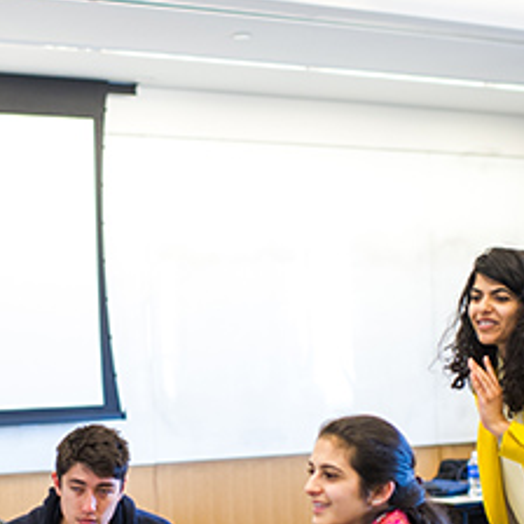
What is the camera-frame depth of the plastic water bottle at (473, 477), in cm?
634.4
